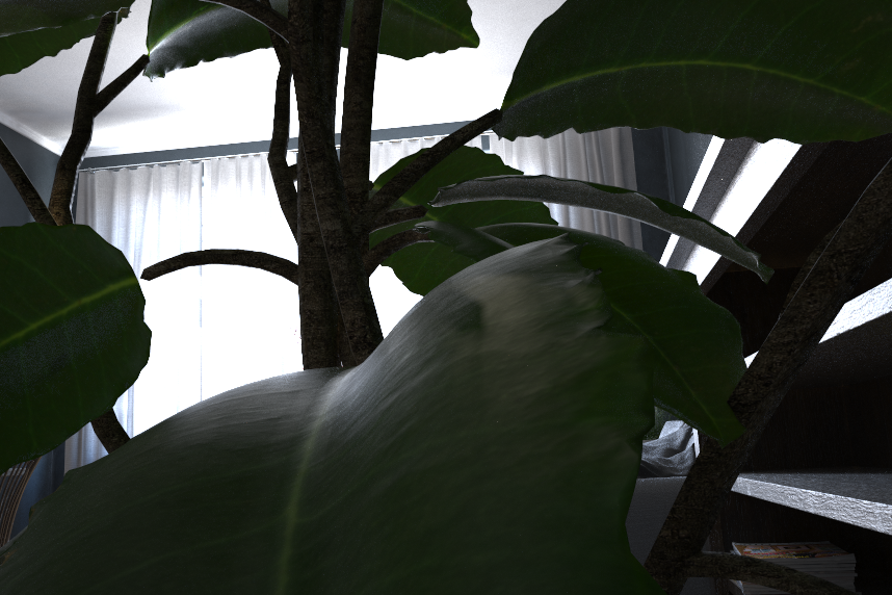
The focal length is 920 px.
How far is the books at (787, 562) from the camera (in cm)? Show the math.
Edge pixels: (735, 555), (854, 556)
True span ~ 26.3 cm
Apparent span = sqrt((854 - 735)**2 + (556 - 555)**2) = 119 px
Distance = focal length * true span / apparent span = 920 * 26.3 / 119 = 203.3 cm
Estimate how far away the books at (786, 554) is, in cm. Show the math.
Edge pixels: (735, 553), (853, 554)
True span ~ 26.3 cm
Apparent span = sqrt((853 - 735)**2 + (554 - 553)**2) = 118 px
Distance = focal length * true span / apparent span = 920 * 26.3 / 118 = 205.1 cm
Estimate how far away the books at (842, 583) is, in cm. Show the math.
Edge pixels: (736, 586), (854, 583)
True span ~ 26.0 cm
Apparent span = sqrt((854 - 736)**2 + (586 - 583)**2) = 118 px
Distance = focal length * true span / apparent span = 920 * 26.0 / 118 = 202.7 cm
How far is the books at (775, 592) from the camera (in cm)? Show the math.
Edge pixels: (738, 588), (854, 588)
True span ~ 25.6 cm
Apparent span = 854 - 738 = 116 px
Distance = focal length * true span / apparent span = 920 * 25.6 / 116 = 203.0 cm
